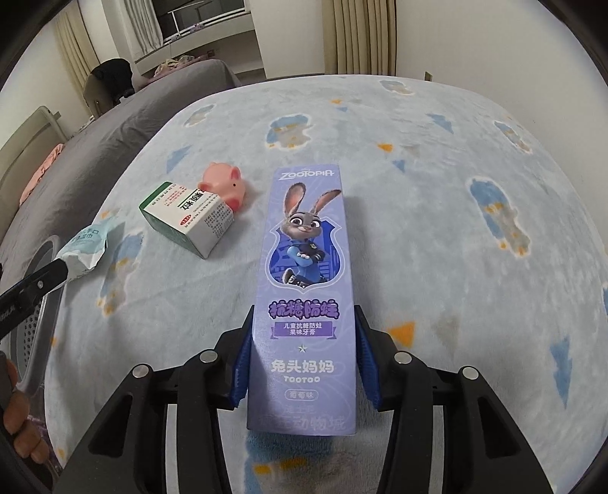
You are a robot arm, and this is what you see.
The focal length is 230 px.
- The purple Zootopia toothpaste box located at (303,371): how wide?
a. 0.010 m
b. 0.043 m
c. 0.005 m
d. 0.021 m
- b
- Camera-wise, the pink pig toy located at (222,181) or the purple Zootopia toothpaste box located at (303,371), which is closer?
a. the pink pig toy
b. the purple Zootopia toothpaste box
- b
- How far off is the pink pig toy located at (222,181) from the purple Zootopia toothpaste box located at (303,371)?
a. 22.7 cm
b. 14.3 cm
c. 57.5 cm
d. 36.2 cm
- b
